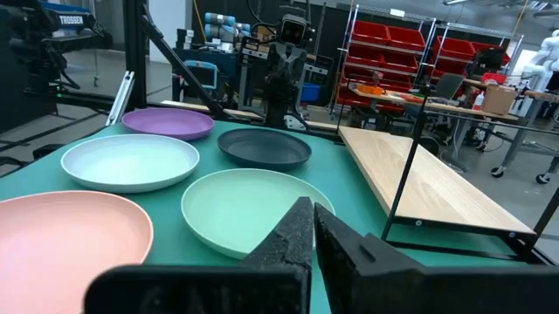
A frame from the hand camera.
fingertip-to-pink plate located at column 76, row 232 lateral offset	left 22.9cm
the green plate located at column 238, row 201 L-R distance from jaws	left 7.2cm
vertical error from the gripper's centerline to the pink plate located at column 76, row 232, wrist view	down 12.3cm
